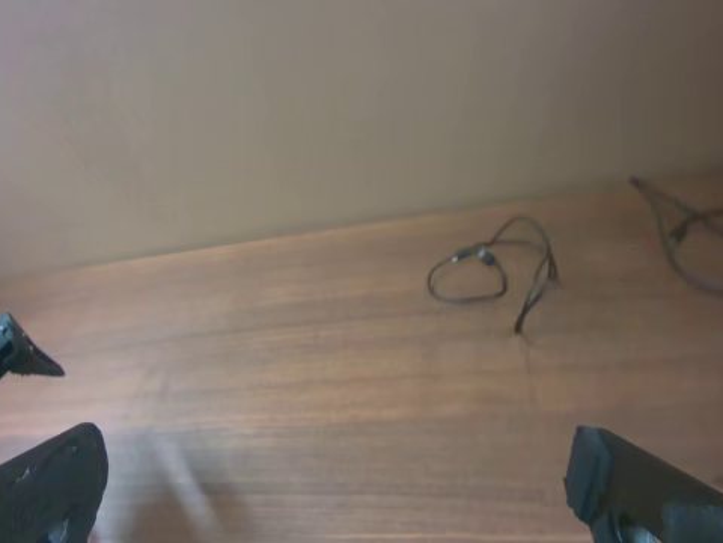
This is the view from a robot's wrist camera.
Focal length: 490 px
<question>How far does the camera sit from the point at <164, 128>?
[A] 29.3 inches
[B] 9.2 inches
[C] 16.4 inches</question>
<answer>A</answer>
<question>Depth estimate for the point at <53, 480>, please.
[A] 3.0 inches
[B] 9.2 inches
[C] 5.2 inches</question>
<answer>A</answer>
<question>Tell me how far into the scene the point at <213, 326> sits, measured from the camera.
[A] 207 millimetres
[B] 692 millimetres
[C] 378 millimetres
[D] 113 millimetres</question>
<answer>B</answer>
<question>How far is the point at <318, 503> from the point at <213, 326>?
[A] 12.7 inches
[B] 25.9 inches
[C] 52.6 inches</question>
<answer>A</answer>
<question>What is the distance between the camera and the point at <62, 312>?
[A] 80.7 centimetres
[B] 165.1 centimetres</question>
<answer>A</answer>
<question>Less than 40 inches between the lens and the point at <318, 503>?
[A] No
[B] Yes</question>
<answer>B</answer>
